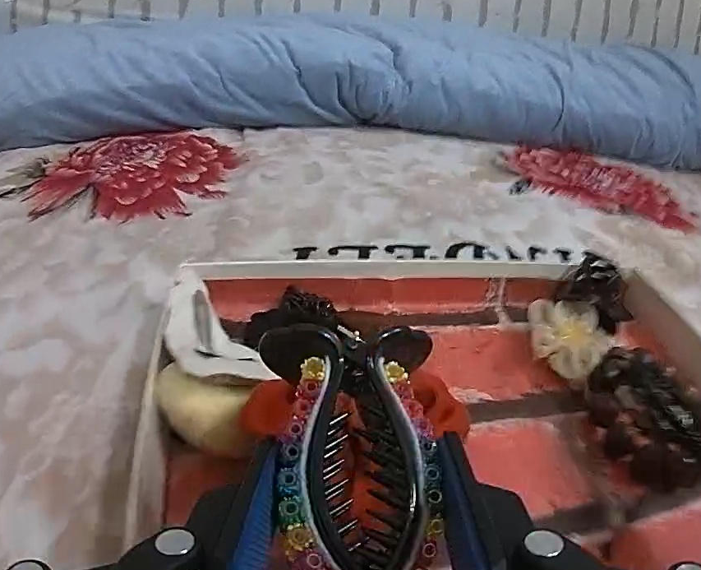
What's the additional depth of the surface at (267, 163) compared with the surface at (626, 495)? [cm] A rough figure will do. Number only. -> 35
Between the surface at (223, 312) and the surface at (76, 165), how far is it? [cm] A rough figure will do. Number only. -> 38
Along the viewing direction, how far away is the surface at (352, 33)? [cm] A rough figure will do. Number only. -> 70
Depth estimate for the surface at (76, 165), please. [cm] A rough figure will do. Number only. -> 54
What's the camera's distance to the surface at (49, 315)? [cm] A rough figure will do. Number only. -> 30
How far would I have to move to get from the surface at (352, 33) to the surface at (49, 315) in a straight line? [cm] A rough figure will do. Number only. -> 61
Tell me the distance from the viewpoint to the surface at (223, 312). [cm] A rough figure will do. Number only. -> 31
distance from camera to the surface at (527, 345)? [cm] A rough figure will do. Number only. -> 31
